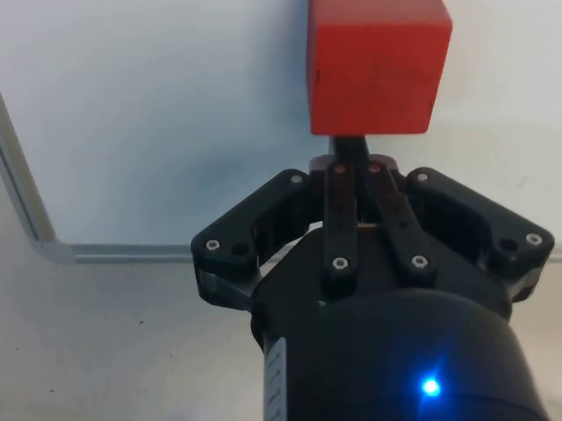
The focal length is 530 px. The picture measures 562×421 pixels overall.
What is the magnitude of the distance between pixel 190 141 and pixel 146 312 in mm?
177

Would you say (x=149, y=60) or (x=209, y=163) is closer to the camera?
(x=149, y=60)

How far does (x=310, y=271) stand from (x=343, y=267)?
0.043 feet

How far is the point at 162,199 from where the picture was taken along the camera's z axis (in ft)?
1.059

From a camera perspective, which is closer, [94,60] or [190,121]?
[94,60]

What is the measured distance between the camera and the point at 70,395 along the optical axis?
0.505m

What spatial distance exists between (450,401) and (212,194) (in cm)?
23.7

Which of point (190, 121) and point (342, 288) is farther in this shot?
point (190, 121)

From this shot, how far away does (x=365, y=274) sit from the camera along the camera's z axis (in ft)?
0.467

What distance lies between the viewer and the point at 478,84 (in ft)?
0.888

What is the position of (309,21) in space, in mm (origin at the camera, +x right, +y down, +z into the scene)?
(11, -82, 222)

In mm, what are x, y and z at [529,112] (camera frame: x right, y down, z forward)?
(130, -56, 283)

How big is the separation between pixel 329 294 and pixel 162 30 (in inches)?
6.63

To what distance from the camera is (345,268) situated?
0.452 ft

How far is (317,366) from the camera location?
113 mm

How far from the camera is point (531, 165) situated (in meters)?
0.308

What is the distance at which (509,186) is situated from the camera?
319 millimetres

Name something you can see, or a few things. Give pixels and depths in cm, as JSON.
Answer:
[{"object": "cube", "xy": [378, 61], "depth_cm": 19.9}]
